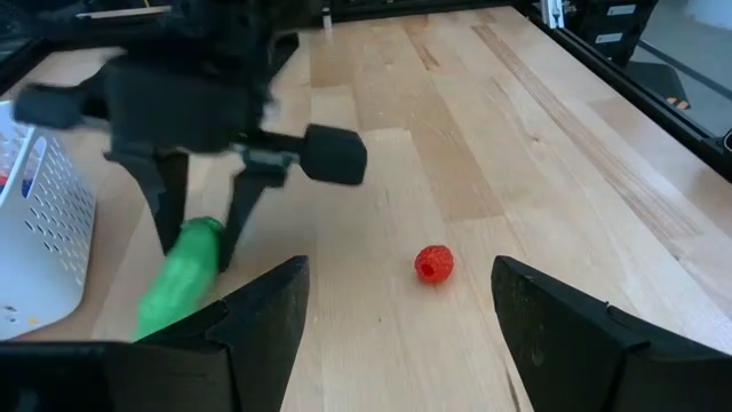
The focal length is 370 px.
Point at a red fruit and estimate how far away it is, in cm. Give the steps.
Position in the image: (432, 262)
Opposite edges: (415, 264), (453, 264)
Size in pixels = 453 - 415 = 38 px
Real size ~ 2.3 cm
Distance from the camera = focal length * real size / size in pixels = 370 * 2.3 / 38 = 22.4 cm
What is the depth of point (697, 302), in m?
0.22
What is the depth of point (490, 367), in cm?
19.9
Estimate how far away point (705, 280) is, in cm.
22.9
